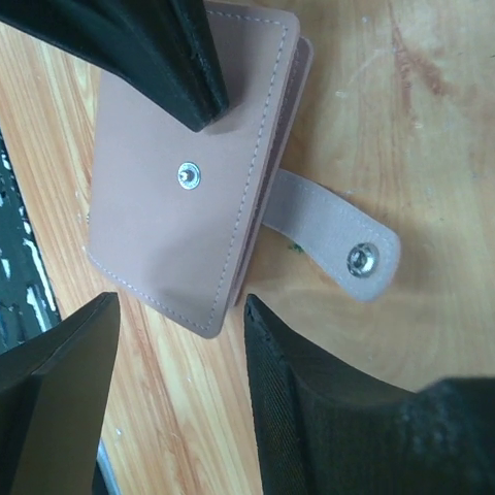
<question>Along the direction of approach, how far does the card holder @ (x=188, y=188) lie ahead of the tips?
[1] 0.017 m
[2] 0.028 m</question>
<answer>[2] 0.028 m</answer>
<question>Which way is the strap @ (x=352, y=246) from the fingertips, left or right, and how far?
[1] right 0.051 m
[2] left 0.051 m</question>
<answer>[1] right 0.051 m</answer>
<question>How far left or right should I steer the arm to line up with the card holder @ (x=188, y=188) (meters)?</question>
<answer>Right 0.003 m.</answer>
